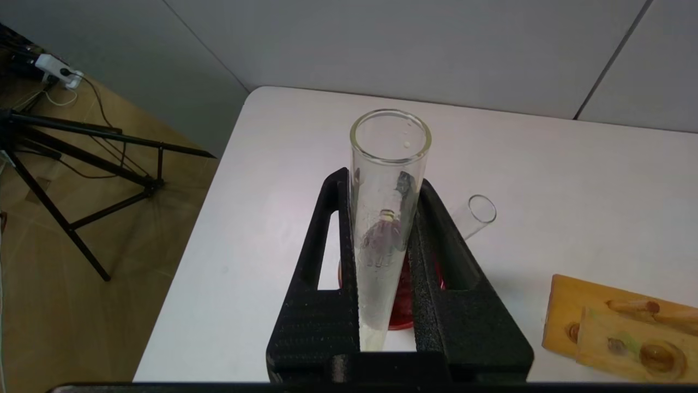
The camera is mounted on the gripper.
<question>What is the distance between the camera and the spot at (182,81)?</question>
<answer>About 558 millimeters.</answer>
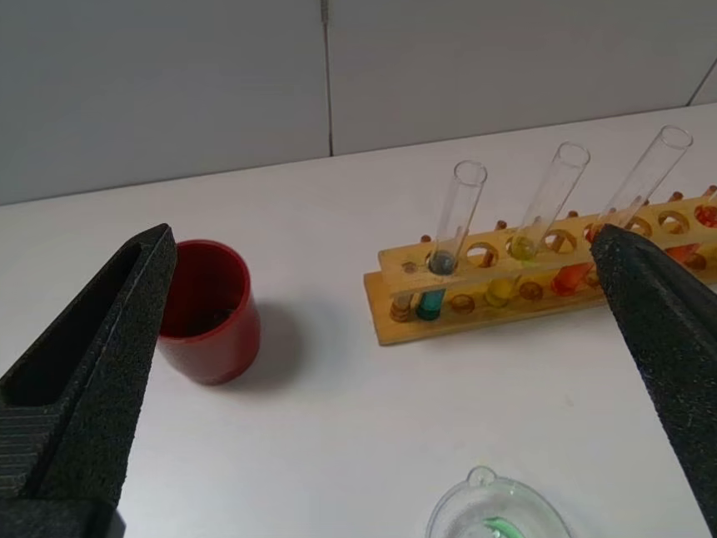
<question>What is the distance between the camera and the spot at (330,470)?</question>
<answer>About 389 millimeters.</answer>
